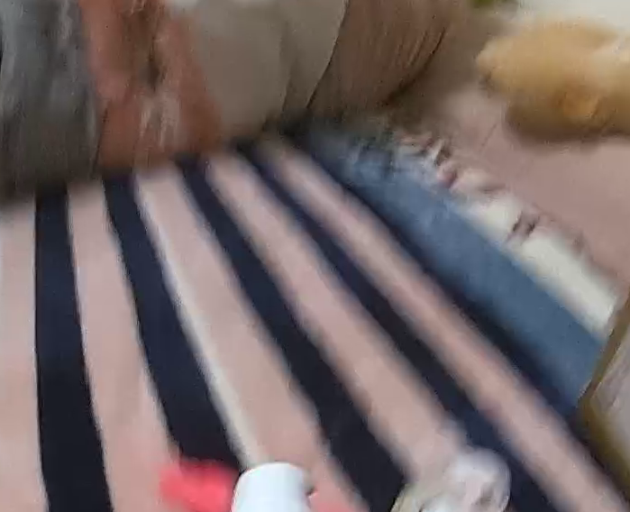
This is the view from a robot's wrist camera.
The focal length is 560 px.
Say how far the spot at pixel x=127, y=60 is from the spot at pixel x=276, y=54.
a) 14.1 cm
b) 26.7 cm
a
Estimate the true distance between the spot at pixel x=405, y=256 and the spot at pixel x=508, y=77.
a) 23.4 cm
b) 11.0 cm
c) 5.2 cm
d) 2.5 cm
a
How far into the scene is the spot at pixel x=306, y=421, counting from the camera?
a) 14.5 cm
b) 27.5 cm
b
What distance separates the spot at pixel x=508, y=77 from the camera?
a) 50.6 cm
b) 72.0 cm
a
